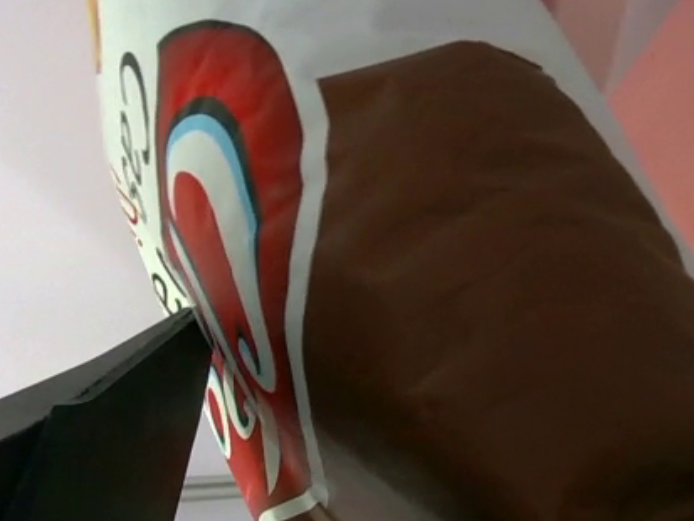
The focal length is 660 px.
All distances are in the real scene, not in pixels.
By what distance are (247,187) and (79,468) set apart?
1.77 inches

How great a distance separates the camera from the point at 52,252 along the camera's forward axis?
578mm

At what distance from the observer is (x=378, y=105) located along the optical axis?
84mm

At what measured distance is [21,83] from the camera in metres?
0.44

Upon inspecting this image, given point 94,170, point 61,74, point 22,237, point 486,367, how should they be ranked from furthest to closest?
point 22,237
point 94,170
point 61,74
point 486,367

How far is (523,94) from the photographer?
0.263 feet

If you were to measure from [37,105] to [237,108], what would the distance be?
41.0 centimetres

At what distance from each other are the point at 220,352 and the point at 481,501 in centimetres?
6.3

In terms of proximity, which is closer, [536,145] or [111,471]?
[536,145]

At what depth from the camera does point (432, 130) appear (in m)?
0.08

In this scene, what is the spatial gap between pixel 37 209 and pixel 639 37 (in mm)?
451

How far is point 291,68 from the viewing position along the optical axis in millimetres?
91

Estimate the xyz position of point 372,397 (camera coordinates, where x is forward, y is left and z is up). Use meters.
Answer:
(0.078, -0.003, -0.016)

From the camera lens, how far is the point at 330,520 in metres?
0.10

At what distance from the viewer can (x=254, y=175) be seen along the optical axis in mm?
94

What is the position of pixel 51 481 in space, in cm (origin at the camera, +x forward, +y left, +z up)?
(8.7, 3.7, -2.8)

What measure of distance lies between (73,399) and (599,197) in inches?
3.00

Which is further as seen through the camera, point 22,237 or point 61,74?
point 22,237

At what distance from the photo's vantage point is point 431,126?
8.1cm

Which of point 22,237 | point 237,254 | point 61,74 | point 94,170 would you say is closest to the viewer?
point 237,254

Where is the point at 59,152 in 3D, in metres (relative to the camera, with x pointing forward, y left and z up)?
(0.487, 0.205, 0.078)

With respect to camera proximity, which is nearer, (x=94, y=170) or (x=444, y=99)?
(x=444, y=99)

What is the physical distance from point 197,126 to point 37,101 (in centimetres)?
39.8
